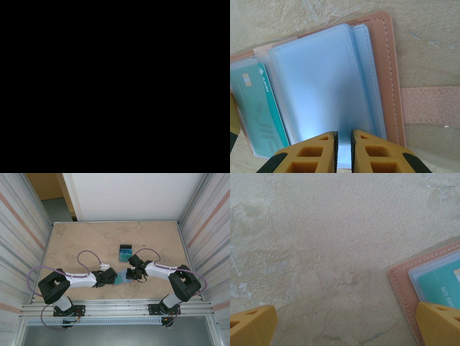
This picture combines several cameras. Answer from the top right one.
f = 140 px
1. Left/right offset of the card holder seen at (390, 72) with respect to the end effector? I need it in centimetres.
2.5 centimetres right
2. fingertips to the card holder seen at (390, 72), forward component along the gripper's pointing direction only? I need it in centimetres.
0.5 centimetres
